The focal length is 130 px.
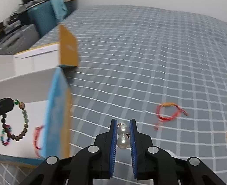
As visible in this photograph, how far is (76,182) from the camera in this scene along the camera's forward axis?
0.165 ft

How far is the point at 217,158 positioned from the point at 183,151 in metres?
0.097

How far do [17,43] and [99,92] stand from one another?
0.755m

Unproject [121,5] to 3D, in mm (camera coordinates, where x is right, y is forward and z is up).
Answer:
(51, 959, 735)

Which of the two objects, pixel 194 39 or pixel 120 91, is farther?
pixel 194 39

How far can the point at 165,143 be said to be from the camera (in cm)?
27.5

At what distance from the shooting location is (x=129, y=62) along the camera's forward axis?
0.511 meters

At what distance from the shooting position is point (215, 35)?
0.614 metres

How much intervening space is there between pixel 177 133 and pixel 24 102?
48.9cm

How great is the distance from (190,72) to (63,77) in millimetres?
434

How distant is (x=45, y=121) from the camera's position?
0.220 meters

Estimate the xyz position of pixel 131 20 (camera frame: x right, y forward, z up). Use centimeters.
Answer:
(11.1, 79.6, 48.2)

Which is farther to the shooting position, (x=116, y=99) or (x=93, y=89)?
(x=93, y=89)

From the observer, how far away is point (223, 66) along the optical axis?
1.466 feet

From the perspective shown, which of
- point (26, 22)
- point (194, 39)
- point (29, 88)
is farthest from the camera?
point (26, 22)

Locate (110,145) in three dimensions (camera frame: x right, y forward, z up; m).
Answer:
(-0.002, 0.083, -0.035)

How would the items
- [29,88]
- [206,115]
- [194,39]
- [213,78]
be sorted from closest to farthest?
[206,115], [29,88], [213,78], [194,39]

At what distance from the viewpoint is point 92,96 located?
39.7 cm

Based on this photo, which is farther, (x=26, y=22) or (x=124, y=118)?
(x=26, y=22)

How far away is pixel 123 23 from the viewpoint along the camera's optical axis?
78.5 centimetres

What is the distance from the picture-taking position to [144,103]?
36.5 cm

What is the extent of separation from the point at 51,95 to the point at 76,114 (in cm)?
11.9

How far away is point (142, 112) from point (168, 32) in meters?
0.574
